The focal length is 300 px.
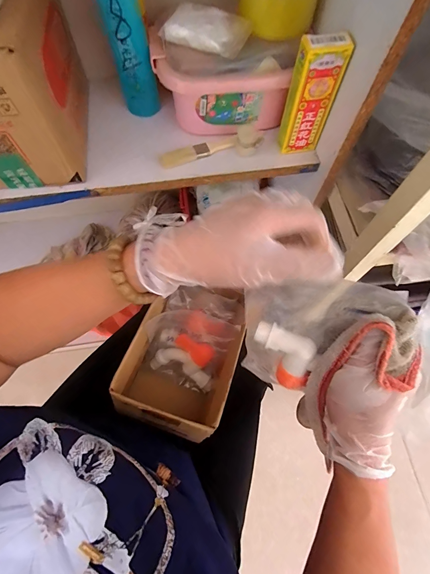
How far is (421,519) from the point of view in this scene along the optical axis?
2.849 feet

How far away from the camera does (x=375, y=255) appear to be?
0.393 m

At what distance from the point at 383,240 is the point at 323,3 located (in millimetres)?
284

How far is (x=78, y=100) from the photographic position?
39.5 cm

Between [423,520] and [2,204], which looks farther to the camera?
[423,520]

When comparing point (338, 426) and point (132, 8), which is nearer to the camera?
point (338, 426)

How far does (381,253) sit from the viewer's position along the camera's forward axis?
1.278ft

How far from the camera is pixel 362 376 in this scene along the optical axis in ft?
0.719

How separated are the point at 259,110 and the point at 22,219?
689 millimetres

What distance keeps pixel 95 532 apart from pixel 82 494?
0.93 inches

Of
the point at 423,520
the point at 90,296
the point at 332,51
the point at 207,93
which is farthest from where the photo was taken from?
the point at 423,520

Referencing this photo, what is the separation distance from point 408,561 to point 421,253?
0.989 m

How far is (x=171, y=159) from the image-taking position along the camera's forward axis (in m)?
0.423

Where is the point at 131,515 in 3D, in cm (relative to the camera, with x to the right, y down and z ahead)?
(-5.8, 15.8, 21.1)

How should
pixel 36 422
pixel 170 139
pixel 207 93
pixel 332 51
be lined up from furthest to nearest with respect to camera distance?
pixel 170 139 → pixel 207 93 → pixel 332 51 → pixel 36 422

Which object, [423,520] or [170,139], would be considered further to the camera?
[423,520]

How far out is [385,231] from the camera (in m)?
0.345

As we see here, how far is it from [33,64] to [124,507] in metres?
0.387

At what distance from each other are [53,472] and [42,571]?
0.049m

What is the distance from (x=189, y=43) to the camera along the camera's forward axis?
350 mm

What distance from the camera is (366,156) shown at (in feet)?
1.417

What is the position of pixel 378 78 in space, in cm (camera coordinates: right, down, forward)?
(15.9, -20.2, 29.6)

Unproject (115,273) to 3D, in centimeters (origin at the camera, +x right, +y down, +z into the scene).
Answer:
(-7.3, -1.0, 22.3)
